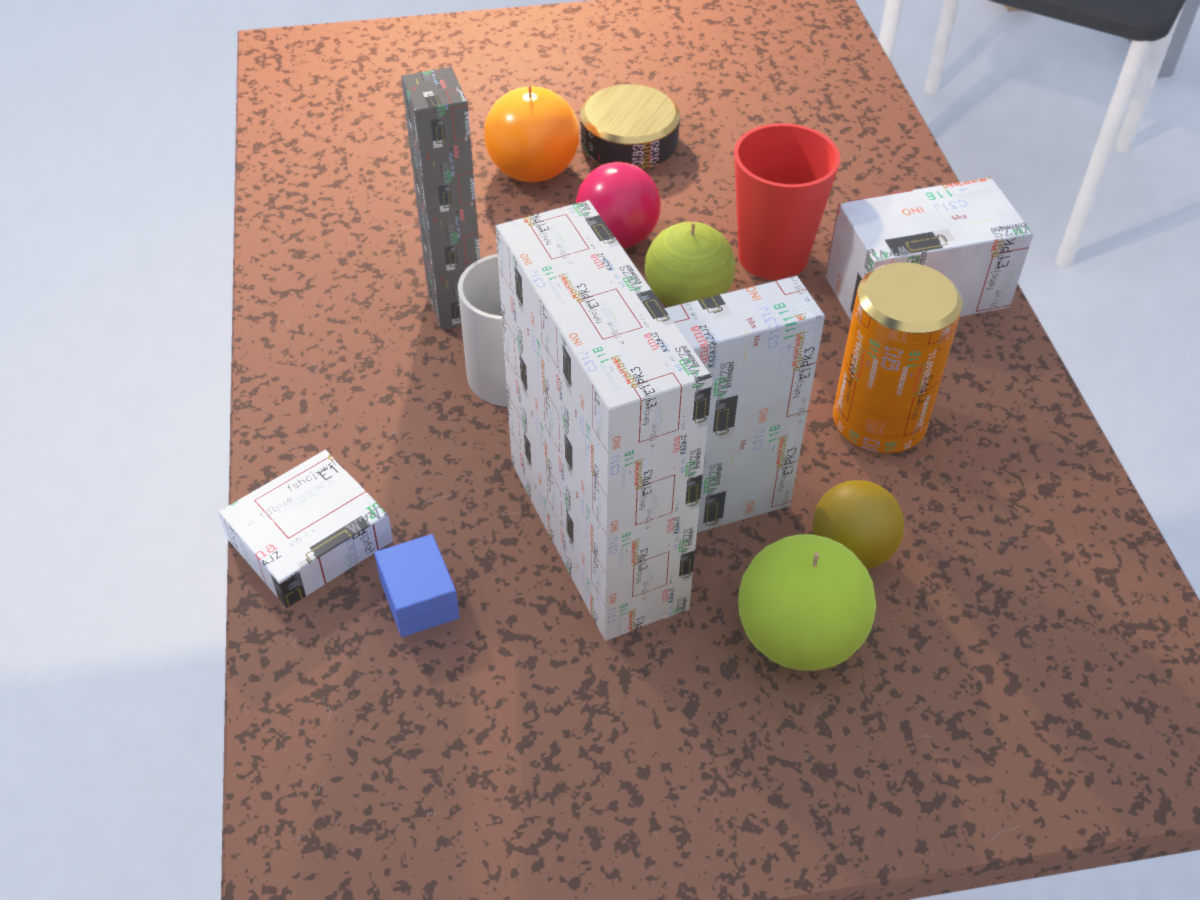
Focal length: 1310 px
Question: Depth of the can at (629, 126) from the viewer, in meters?
Answer: 1.09 m.

Question: Check if pixel (200, 206) is closer to camera than the ball at (623, 201). Return a boolean.
Answer: False

Question: Which one is less deep in the scene, pixel (702, 519) or pixel (572, 23)?
Answer: Pixel (702, 519).

Question: How far into the scene is the block at (417, 585), counting from the camera, in meters?
Answer: 0.79 m.

